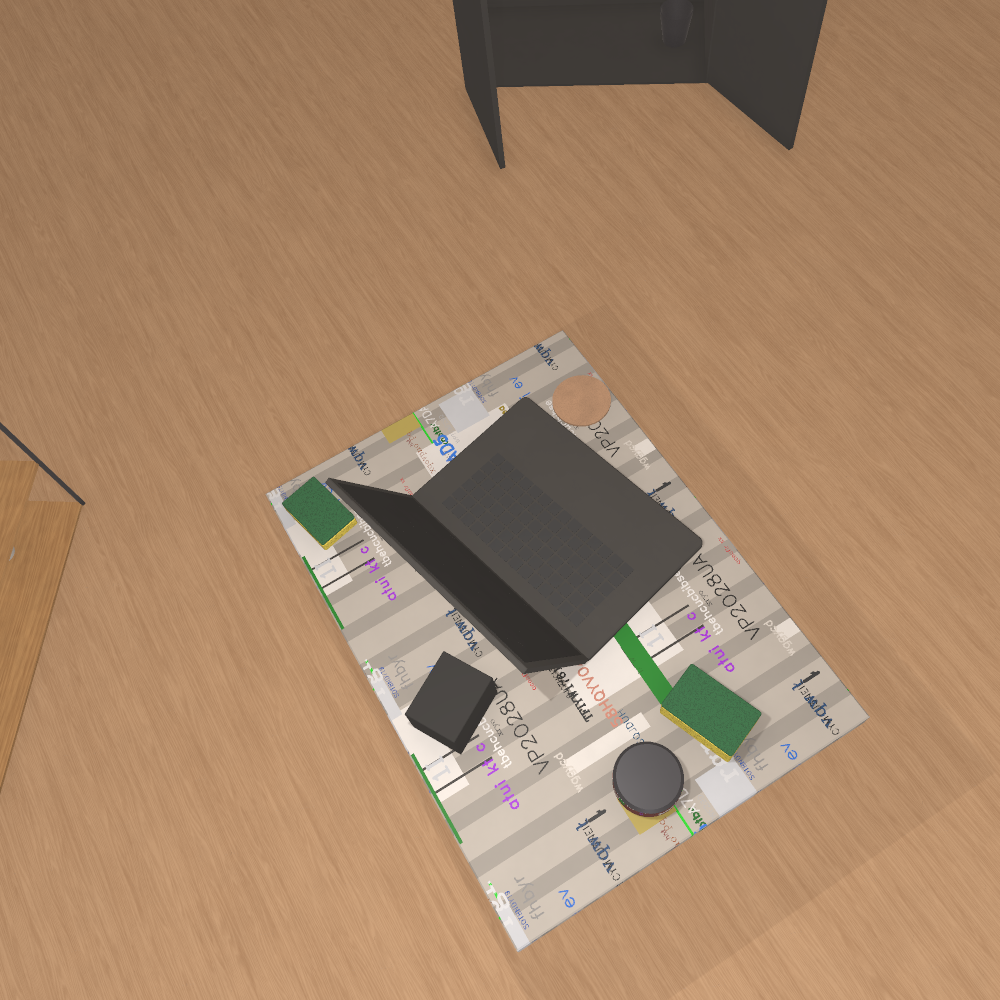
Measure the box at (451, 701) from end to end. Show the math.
Physical size ≈ 9.8 cm
Endpoints: (431, 737), (472, 667)
Size in the image = √((472 - 431)² + (737 - 667)²) = 81 px
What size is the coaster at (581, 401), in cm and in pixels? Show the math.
Physical size ≈ 8.5 cm
Endpoints: (552, 401), (610, 401)
Size in the image = 610 - 552 = 58 px
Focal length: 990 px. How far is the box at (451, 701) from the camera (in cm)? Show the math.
Distance = focal length × physical size / size in the image = 990 × 9.8 / 81 = 119.8 cm
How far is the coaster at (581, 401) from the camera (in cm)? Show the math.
Distance = focal length × physical size / size in the image = 990 × 8.5 / 58 = 145.1 cm
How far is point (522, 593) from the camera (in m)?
1.322
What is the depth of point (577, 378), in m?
1.473
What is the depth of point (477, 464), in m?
1.415
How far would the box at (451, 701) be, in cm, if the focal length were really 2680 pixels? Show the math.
Distance = focal length × physical size / size in the image = 2680 × 9.8 / 81 = 324.2 cm
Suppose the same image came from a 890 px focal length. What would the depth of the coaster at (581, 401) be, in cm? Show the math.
Distance = focal length × physical size / size in the image = 890 × 8.5 / 58 = 130.4 cm
